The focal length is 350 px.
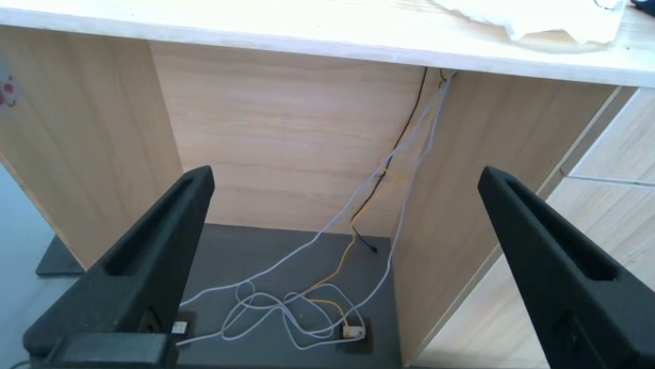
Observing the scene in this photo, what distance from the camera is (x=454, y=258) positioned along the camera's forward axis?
759mm

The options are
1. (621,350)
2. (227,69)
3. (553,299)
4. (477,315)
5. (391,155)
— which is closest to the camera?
(621,350)

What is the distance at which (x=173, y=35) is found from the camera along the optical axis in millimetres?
335

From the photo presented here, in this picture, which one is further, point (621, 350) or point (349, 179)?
point (349, 179)

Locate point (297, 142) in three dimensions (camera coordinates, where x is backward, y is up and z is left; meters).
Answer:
(-1.040, 0.123, 0.087)

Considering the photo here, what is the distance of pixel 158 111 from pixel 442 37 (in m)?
0.800

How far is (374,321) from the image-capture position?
1.122m

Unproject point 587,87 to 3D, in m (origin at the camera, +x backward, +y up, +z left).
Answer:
(-0.435, 0.118, -0.319)

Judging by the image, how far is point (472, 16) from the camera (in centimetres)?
40.0

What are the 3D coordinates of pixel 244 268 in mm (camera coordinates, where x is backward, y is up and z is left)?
(-1199, -287, 283)

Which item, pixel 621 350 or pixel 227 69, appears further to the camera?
pixel 227 69

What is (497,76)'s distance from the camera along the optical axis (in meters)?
0.650

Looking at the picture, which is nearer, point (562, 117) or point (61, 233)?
point (562, 117)

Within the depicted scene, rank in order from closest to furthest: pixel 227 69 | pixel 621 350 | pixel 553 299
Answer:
pixel 621 350 → pixel 553 299 → pixel 227 69

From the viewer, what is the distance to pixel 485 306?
0.709m

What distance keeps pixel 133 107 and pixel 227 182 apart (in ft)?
1.360

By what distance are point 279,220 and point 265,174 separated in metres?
0.226

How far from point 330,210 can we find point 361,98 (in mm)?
448

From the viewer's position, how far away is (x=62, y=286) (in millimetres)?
1088

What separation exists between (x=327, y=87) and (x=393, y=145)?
26.2 centimetres

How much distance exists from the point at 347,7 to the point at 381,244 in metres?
1.008

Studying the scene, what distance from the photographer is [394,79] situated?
89.3 cm

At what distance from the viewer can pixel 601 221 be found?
508 mm
